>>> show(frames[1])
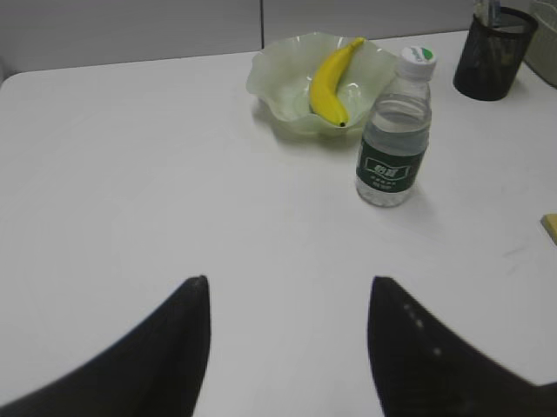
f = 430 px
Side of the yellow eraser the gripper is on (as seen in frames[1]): left
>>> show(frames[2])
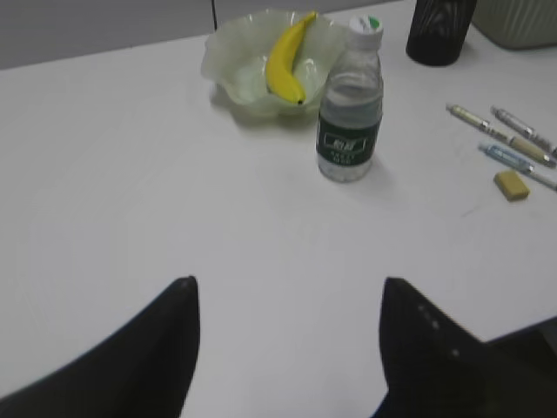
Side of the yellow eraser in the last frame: right.
